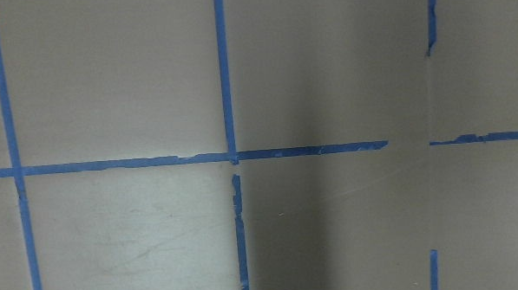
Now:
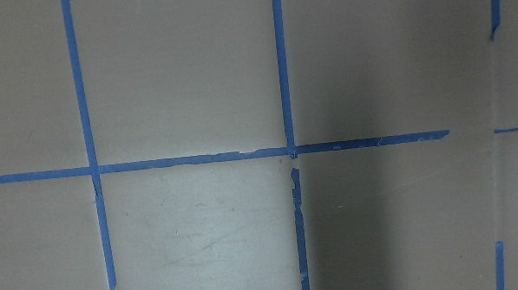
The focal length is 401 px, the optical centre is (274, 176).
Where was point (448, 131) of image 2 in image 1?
[387, 141]
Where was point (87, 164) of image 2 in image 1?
[9, 165]
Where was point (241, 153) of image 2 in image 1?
[180, 158]
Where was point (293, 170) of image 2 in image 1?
[234, 176]
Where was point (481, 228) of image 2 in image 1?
[417, 237]
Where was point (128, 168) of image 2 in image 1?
[57, 171]
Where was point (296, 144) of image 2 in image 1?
[237, 150]
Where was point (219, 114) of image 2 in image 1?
[157, 117]
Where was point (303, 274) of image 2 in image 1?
[243, 283]
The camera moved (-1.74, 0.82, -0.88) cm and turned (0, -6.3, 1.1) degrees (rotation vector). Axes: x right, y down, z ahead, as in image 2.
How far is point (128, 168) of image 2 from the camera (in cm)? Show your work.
Same point in image 1: (57, 171)
Lens distortion: small
Without the rotation = (57, 171) rotated by (0, 6.3, -1.1) degrees = (111, 175)
Disparity in x = 111 − 128 = -17 px
Pixels from centre = 111 − 274 = -163 px
Depth = (focal length × move right − pixels from centre × move ahead) / disparity = (401 × (-1.74) − (-163) × (-0.88)) / (-17) = (-697.74 − 143.44) / (-17) = -841.18 / (-17) = 49.5 cm
